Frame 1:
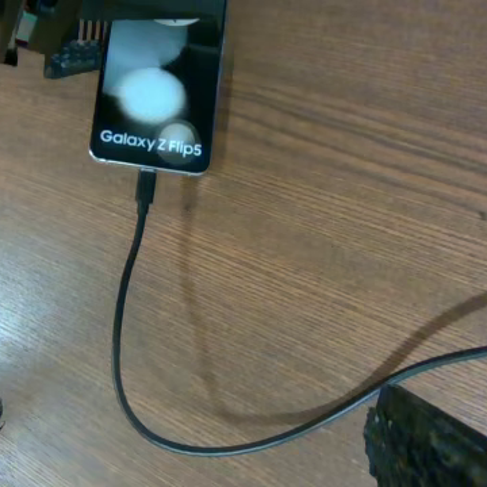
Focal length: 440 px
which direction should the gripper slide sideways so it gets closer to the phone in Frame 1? Left.
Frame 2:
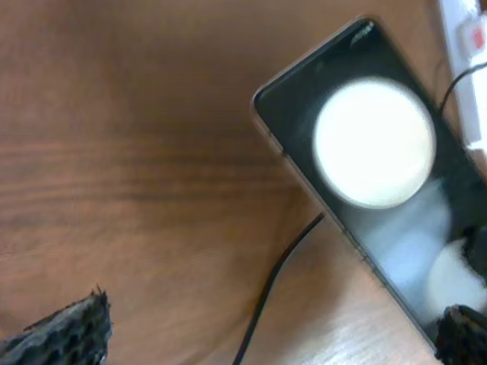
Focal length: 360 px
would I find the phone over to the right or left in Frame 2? Right.
